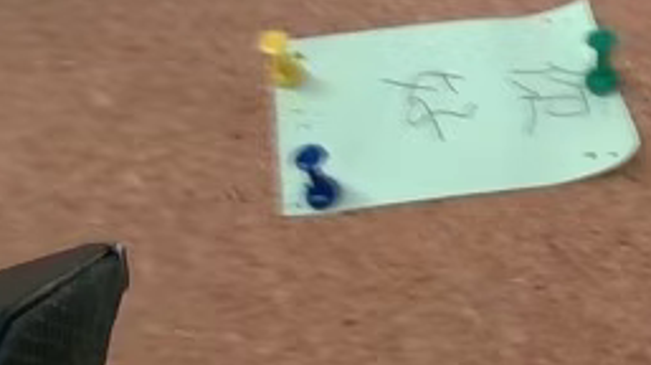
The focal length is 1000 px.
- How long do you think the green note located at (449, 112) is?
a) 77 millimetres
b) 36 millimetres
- a) 77 millimetres
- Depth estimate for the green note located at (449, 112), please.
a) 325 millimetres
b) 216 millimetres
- b) 216 millimetres
